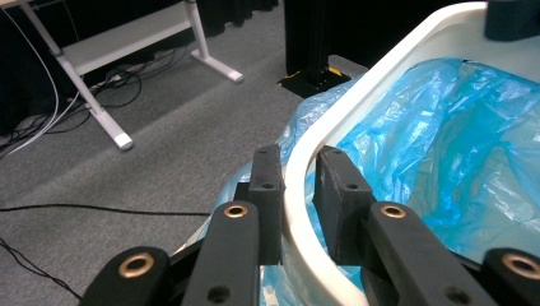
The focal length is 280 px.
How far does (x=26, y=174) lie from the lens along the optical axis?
131.9 cm

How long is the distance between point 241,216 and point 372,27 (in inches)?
57.22

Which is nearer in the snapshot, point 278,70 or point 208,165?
point 208,165

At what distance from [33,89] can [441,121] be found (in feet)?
6.309

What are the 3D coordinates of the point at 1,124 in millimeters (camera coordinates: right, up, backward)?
(-1420, 157, -1453)

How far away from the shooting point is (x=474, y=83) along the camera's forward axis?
165 mm

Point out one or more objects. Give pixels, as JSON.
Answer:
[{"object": "ring", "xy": [382, 70]}]

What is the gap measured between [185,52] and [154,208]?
3.992 ft

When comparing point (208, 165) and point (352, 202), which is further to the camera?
point (208, 165)

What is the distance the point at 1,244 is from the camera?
109.7cm

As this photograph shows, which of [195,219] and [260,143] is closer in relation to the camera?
[195,219]

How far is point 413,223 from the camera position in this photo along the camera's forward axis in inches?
2.62

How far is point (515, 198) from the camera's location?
163 mm

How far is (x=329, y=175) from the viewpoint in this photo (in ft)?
0.281

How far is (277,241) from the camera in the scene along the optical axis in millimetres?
79

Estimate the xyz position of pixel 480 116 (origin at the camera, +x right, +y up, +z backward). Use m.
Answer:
(0.127, 0.023, -0.165)

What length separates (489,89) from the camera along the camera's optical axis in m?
0.163

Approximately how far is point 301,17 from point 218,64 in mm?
659
